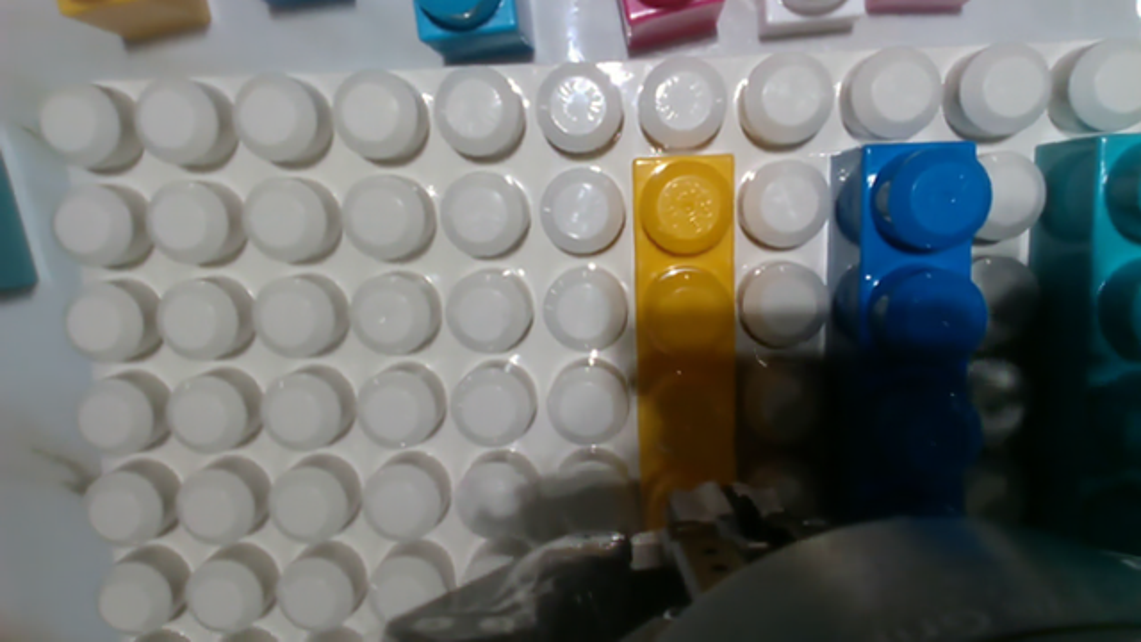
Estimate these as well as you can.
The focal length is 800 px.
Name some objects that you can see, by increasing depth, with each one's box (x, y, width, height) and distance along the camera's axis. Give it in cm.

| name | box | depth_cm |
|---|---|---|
| blue toy brick | [829, 143, 164, 376] | 21.8 |
| blue toy brick | [1030, 136, 111, 417] | 23.1 |
| yellow toy brick | [633, 155, 103, 373] | 23.4 |
| white studded baseplate | [45, 48, 936, 590] | 26.2 |
| blue toy brick | [0, 159, 37, 135] | 29.7 |

